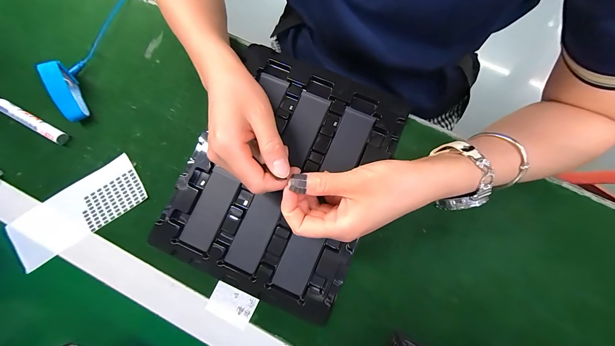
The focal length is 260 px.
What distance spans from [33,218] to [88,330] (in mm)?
198

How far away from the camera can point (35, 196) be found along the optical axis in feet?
1.019

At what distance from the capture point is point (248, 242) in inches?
11.49

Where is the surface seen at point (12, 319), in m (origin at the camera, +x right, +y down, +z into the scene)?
(-0.385, 0.191, 0.337)

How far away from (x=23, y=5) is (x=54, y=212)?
286mm

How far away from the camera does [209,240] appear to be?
11.56 inches

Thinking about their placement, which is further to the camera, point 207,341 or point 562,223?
point 562,223

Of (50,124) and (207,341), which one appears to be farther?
(50,124)

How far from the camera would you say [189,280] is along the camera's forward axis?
293mm

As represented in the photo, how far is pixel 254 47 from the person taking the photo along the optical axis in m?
0.334

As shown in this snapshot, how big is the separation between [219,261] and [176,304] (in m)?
0.068

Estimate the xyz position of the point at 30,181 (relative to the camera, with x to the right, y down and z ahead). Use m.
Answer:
(-0.339, 0.010, 0.316)

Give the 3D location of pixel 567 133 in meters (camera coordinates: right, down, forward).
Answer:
(0.250, -0.038, 0.248)

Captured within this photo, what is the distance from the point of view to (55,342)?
1.179 feet

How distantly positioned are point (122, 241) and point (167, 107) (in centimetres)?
16.9

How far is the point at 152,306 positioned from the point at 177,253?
0.208 feet

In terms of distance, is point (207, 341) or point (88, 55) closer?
point (207, 341)

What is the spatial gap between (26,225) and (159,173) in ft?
0.536

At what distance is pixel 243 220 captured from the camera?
29.5 centimetres

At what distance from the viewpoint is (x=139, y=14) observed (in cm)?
35.6

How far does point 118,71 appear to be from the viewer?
341 millimetres
